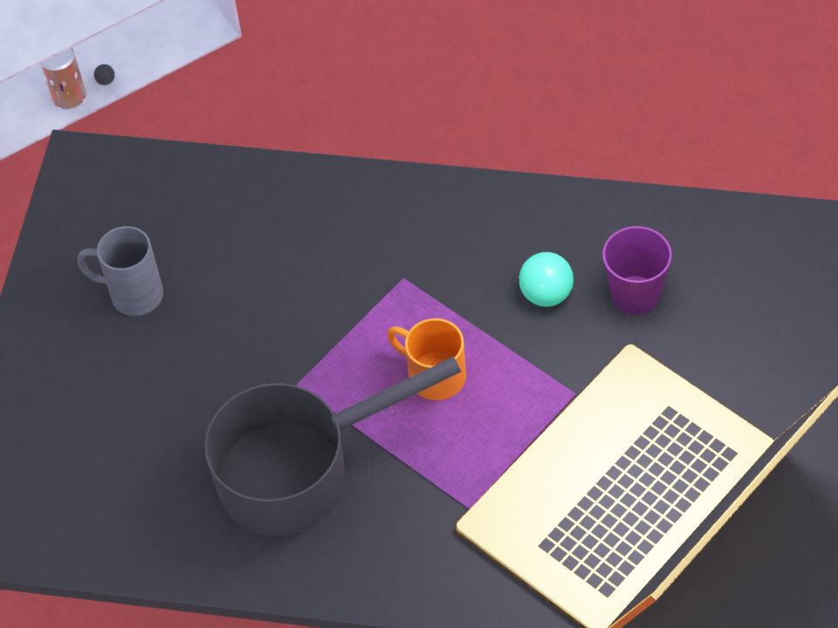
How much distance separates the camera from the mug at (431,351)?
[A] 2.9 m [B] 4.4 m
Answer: [A] 2.9 m
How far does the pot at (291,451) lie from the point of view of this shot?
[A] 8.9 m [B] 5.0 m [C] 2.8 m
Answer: [C] 2.8 m
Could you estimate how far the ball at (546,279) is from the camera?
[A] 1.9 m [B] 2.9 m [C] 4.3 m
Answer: [B] 2.9 m
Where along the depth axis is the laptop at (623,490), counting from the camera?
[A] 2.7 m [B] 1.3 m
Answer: [A] 2.7 m
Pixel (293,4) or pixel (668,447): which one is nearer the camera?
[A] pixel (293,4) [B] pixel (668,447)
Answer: [B] pixel (668,447)
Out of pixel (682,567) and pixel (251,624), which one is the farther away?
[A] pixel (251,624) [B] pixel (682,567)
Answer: [A] pixel (251,624)
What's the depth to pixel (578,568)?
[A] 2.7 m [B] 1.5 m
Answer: [A] 2.7 m
